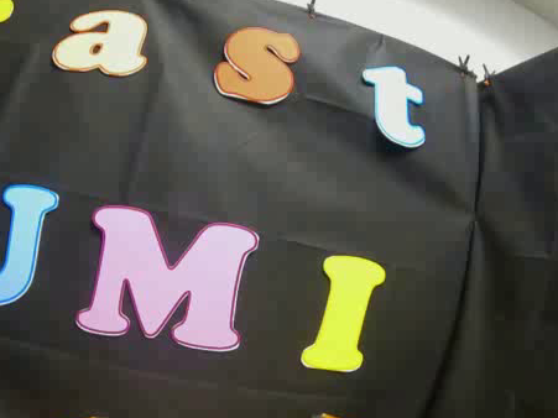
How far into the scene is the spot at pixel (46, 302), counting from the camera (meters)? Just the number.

0.743

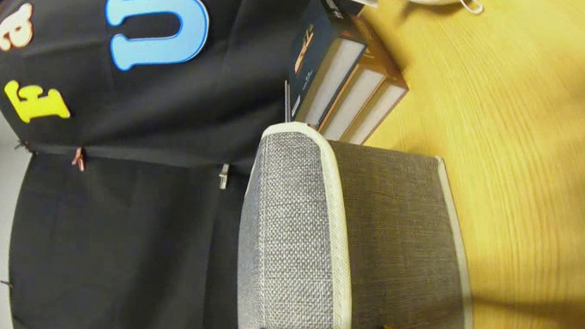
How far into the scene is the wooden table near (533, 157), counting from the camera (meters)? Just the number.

0.158

